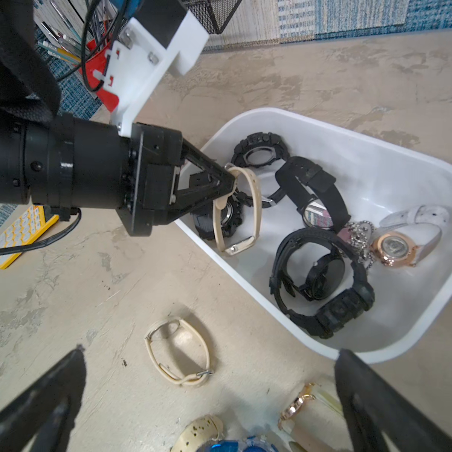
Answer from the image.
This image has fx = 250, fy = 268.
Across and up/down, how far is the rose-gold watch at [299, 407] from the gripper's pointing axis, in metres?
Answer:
It's 0.069 meters right and 0.121 meters down in the gripper's frame.
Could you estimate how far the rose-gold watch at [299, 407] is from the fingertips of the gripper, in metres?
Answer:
Distance is 0.151 meters.
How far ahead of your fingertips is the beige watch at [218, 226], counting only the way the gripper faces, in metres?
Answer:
About 0.170 meters.
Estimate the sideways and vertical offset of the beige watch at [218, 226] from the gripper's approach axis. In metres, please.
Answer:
To line the gripper up with the beige watch at [218, 226] in its own frame, it should move 0.006 meters right and 0.031 meters down.
